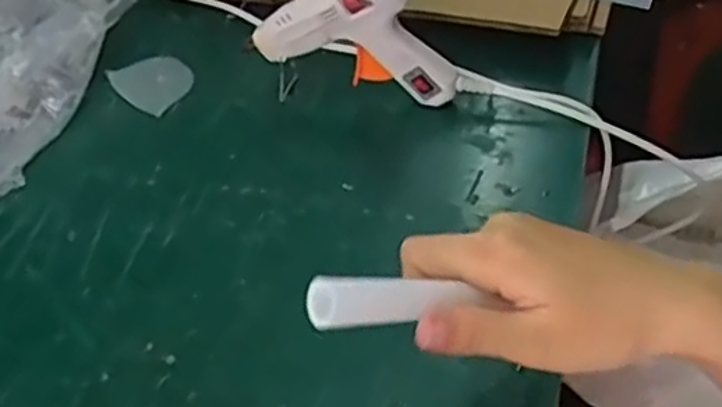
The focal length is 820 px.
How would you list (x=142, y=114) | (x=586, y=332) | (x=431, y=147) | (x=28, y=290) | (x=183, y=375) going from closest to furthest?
(x=586, y=332), (x=183, y=375), (x=28, y=290), (x=431, y=147), (x=142, y=114)

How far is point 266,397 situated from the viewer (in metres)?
0.44

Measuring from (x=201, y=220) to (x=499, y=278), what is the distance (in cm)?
27.1

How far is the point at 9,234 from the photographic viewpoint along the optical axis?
549mm

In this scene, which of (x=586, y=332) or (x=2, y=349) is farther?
(x=2, y=349)

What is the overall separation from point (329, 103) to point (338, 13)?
80 millimetres

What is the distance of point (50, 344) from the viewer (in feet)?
1.59

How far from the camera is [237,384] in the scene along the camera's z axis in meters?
0.45

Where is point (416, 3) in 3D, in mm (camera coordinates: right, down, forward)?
(43, -154, 631)

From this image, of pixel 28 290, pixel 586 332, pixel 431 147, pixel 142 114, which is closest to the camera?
pixel 586 332

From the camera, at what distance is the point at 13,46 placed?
0.64 meters

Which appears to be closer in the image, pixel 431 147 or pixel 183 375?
pixel 183 375

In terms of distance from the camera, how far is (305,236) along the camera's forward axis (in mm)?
518

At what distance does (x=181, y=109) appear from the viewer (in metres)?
0.64

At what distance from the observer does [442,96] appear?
1.924ft

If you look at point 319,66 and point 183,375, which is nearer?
point 183,375

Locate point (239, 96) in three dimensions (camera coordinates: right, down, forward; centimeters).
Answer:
(-9.4, -8.3, 64.2)

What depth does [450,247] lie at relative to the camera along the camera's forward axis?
0.33 m

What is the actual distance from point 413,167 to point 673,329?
26.3 cm

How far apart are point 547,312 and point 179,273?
0.878ft

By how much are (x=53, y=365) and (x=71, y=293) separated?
5.3 centimetres

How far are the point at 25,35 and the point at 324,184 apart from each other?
0.906 ft

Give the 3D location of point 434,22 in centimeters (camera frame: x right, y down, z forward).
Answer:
(5.7, -14.1, 63.8)
